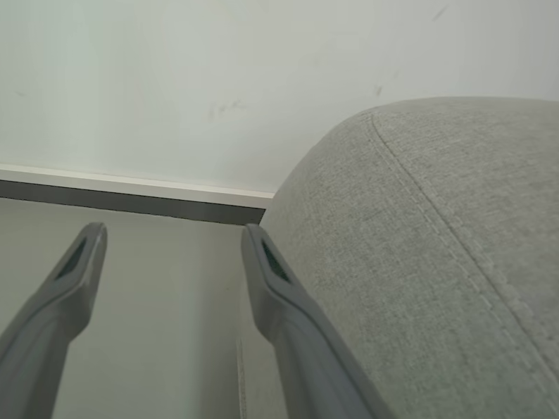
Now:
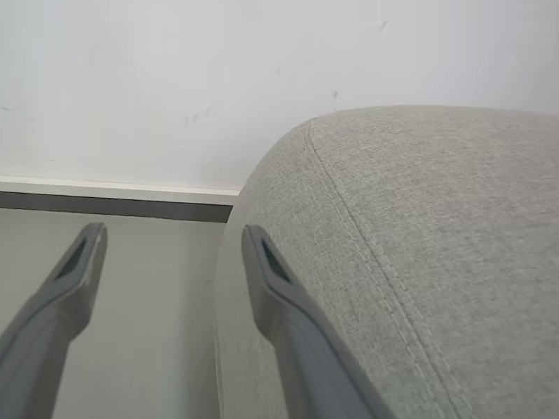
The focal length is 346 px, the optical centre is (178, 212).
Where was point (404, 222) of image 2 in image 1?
[531, 240]
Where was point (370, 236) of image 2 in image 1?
[483, 257]
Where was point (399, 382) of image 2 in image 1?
out of view
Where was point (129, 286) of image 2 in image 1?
[142, 289]
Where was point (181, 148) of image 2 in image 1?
[205, 143]
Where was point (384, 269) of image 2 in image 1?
[512, 305]
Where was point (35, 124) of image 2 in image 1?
[50, 111]
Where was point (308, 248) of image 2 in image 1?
[386, 267]
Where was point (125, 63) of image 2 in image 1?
[149, 46]
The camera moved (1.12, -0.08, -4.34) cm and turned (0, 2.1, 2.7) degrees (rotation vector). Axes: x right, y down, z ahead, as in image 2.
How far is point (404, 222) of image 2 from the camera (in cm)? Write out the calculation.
In image 1: (531, 240)
Lens distortion: too large to triangulate
Estimated depth ~ 16.1 cm
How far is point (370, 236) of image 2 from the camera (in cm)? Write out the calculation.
In image 1: (483, 257)
Lens distortion: too large to triangulate
Estimated depth ~ 16.4 cm
